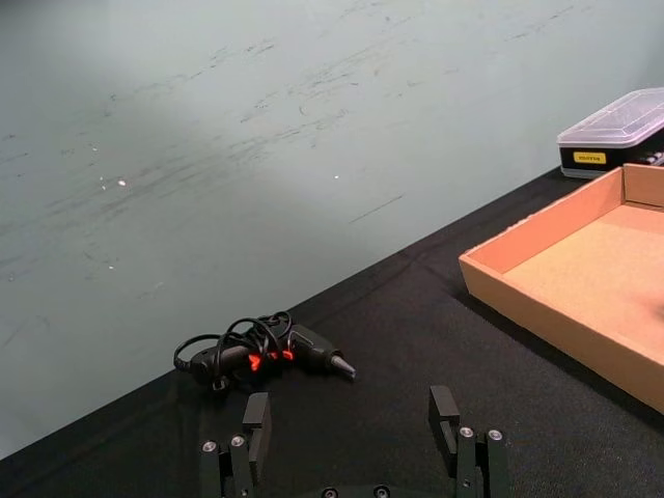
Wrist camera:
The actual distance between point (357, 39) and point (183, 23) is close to 26.9 centimetres.
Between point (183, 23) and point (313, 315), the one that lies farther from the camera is point (183, 23).
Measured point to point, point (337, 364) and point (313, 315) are 10.4 centimetres apart.
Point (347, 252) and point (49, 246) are 49.0 centimetres apart.
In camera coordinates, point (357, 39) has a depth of 66.6 centimetres.
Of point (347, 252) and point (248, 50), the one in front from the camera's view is point (248, 50).
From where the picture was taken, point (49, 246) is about 62.5 centimetres away.
